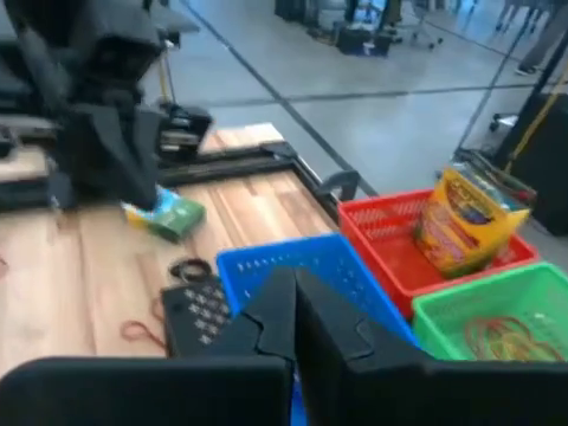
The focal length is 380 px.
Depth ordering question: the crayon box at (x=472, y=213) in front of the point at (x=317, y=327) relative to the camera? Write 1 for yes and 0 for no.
0
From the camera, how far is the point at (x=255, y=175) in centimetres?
72.0 cm
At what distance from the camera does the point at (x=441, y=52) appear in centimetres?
475.3 cm
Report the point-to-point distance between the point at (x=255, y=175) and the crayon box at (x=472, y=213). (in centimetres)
43.8 cm
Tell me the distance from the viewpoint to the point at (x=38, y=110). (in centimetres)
25.3 cm
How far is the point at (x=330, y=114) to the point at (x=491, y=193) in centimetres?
279.3 cm
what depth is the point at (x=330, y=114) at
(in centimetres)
302.2 cm
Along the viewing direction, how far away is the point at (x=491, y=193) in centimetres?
33.8 cm
